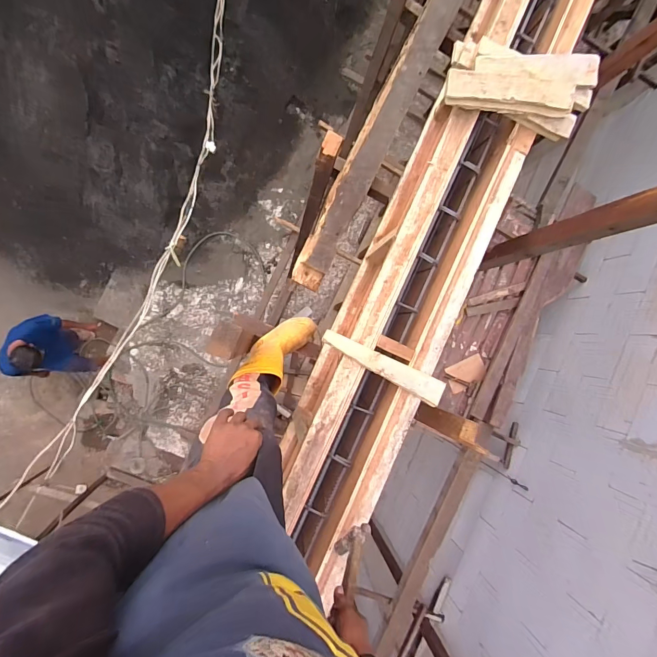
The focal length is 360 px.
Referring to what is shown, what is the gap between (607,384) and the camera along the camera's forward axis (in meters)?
2.02

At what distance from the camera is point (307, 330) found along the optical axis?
120.2 cm

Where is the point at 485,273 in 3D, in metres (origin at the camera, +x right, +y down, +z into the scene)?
(1.024, -0.357, 2.326)

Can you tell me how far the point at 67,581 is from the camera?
235mm

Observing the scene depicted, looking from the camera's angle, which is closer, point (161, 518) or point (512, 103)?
point (161, 518)

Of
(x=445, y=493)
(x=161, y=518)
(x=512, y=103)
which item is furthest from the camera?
(x=445, y=493)

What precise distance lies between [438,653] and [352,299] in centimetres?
221.4

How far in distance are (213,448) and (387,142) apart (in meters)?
1.12

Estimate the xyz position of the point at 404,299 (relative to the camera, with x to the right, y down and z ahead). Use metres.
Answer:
(0.227, -0.085, 1.060)

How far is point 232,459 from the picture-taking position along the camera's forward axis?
530 millimetres

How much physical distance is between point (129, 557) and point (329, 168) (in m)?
1.13

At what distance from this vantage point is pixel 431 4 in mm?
1248

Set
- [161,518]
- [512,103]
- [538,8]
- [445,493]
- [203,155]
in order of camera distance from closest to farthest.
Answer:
[161,518], [512,103], [538,8], [445,493], [203,155]

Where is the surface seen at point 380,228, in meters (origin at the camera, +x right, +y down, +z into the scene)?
(0.185, -0.354, 1.263)

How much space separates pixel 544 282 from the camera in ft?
7.74

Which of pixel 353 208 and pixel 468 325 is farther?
pixel 468 325

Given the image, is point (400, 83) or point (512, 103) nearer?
point (512, 103)

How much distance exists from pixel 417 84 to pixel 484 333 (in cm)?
165.8

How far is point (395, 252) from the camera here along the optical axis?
89.9 centimetres

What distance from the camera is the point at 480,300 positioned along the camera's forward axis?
7.803 ft

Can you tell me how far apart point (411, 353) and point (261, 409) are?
39.9 centimetres

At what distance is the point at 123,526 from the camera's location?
32.2cm

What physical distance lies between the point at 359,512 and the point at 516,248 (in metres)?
0.95
